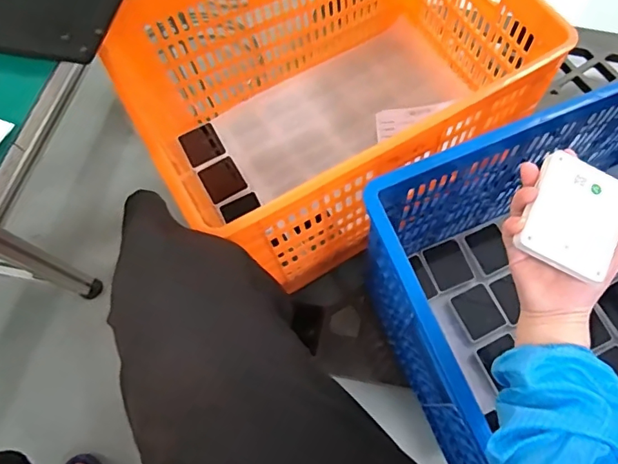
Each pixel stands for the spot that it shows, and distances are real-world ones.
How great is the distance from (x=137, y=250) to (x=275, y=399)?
0.220 meters

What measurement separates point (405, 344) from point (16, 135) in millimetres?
626

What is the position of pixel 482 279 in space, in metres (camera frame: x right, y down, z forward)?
(0.361, 0.096, 0.955)

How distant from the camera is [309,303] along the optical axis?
3.325ft

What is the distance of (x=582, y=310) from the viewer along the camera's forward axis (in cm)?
41.5

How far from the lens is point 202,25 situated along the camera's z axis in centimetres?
91.0

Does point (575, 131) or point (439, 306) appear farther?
point (439, 306)

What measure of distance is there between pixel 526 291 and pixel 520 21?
1.930 ft

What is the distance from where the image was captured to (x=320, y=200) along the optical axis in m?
0.718

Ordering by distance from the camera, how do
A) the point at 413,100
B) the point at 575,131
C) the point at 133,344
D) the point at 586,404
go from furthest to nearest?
the point at 413,100 > the point at 575,131 > the point at 133,344 > the point at 586,404

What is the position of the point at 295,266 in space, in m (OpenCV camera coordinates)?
(-0.018, 0.063, 0.914)

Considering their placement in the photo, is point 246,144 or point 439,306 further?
point 246,144

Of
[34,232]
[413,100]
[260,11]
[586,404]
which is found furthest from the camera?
[34,232]

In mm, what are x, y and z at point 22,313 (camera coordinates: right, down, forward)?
(-644, 182, 1220)

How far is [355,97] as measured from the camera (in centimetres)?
111.1

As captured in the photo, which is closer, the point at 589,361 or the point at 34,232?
the point at 589,361

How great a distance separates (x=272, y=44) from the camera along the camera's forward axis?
103.1 cm

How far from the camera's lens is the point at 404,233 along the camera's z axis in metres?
0.854

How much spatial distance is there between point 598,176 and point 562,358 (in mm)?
164

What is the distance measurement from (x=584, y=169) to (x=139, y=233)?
0.459 metres

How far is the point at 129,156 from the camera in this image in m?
1.345

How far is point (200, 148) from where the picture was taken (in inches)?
46.65

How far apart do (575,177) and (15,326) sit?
1.237 m
